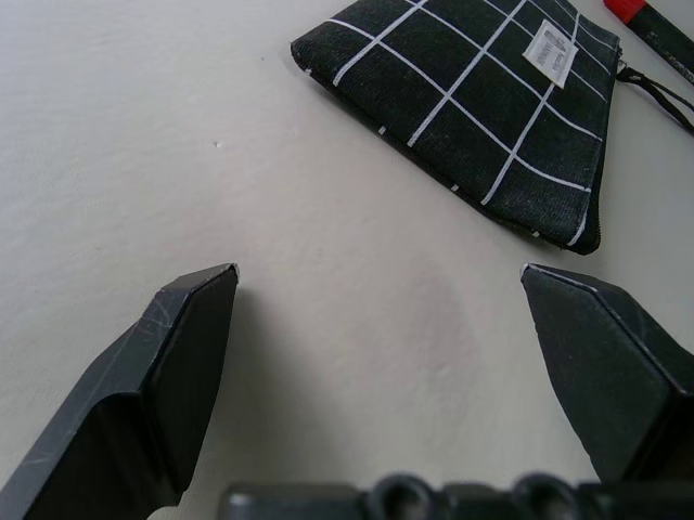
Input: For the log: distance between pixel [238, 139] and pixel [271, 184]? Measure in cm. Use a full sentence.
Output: Pixel [238, 139] and pixel [271, 184] are 2 centimetres apart.
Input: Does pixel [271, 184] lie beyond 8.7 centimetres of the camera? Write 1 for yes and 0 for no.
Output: 1
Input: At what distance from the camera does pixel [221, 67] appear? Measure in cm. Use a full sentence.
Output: From where the picture was taken, pixel [221, 67] is about 14 centimetres away.
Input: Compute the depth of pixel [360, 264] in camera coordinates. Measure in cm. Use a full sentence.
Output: Pixel [360, 264] appears at a camera distance of 13 centimetres.
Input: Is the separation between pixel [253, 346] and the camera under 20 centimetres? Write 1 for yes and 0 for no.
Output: 1
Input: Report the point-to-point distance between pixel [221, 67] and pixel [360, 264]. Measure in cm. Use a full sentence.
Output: Pixel [221, 67] and pixel [360, 264] are 8 centimetres apart.
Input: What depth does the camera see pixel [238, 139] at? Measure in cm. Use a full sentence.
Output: Relative to the camera, pixel [238, 139] sits at a depth of 13 centimetres.
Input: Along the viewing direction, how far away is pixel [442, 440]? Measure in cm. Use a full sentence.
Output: Pixel [442, 440] is at a depth of 11 centimetres.
